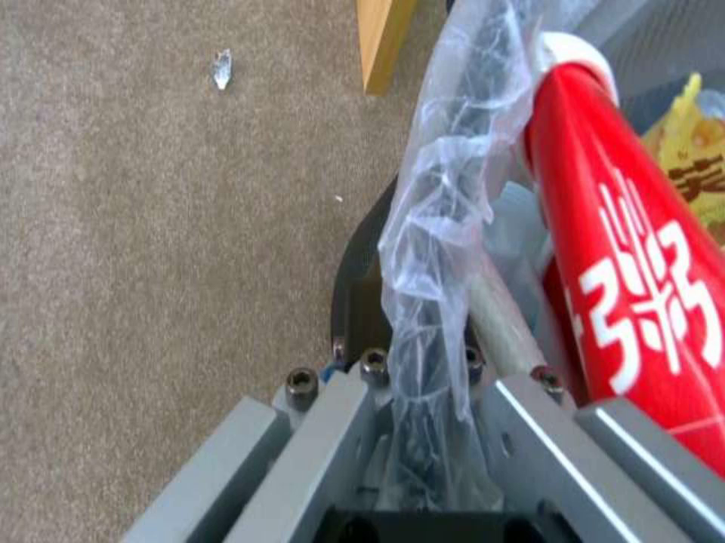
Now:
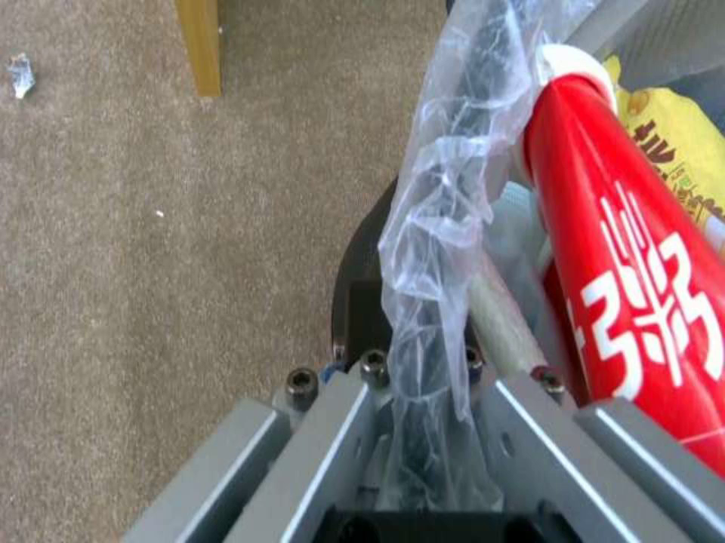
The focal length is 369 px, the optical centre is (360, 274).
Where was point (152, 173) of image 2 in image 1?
[331, 161]
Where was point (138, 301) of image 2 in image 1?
[326, 276]
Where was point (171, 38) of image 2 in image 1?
[338, 40]
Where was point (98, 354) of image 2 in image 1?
[296, 322]
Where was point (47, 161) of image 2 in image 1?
[243, 146]
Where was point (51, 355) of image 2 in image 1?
[258, 320]
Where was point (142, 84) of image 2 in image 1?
[318, 80]
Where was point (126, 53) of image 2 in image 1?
[303, 52]
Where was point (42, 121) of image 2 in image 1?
[238, 110]
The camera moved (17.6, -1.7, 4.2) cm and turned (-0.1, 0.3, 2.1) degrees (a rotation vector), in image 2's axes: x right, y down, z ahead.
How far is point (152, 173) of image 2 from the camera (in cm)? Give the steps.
Same point in image 1: (331, 161)
Lens distortion: small, but non-square pixels can throw off triangulation
Depth by eye ~ 37.7 cm
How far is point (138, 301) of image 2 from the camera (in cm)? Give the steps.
Same point in image 1: (326, 276)
Lens distortion: small
Without the rotation = (326, 276) rotated by (0.1, -0.3, -2.1) degrees = (324, 277)
Parallax in x = 324 - 138 = 186 px
Pixels from centre = 324 - 360 = -36 px
Depth = (focal length * move right - pixels from centre * move ahead) / parallax = (369 * 17.6 - (-36) * 4.2) / 186 = (6494.4 - (-151.2)) / 186 = 6645.6 / 186 = 35.7 cm
